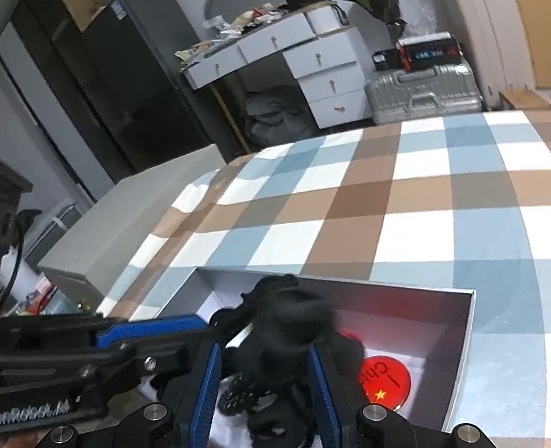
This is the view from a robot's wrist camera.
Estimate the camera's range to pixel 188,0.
Approx. 1.770 m.
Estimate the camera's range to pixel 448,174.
Approx. 0.293 m.
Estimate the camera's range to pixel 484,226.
Approx. 0.217 m.
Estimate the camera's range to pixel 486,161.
Approx. 0.283 m.
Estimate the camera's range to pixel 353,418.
Approx. 0.071 m.
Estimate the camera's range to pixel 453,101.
Approx. 1.056 m.
